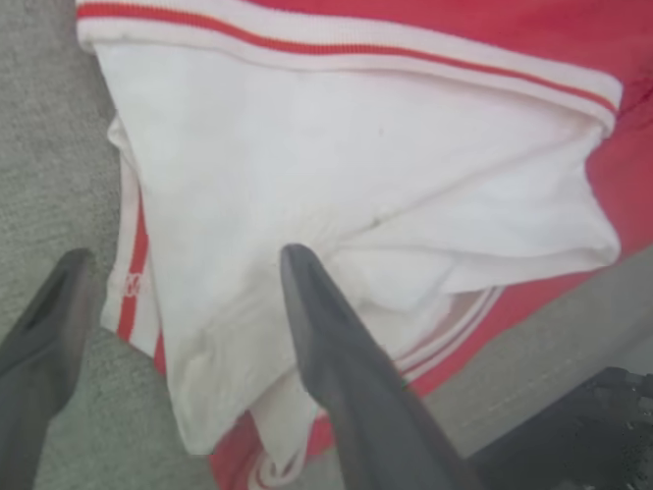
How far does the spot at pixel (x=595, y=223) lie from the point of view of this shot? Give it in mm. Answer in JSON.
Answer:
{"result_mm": 164}
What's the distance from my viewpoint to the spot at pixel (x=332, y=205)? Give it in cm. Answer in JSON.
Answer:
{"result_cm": 13.7}
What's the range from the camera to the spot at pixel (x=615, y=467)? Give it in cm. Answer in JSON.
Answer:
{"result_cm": 47.4}
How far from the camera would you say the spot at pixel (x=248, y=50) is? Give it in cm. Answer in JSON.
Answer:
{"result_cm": 12.8}
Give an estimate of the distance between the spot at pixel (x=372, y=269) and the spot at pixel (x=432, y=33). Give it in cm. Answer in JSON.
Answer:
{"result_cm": 7.6}
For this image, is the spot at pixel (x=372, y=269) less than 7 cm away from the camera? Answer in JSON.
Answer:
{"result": false}
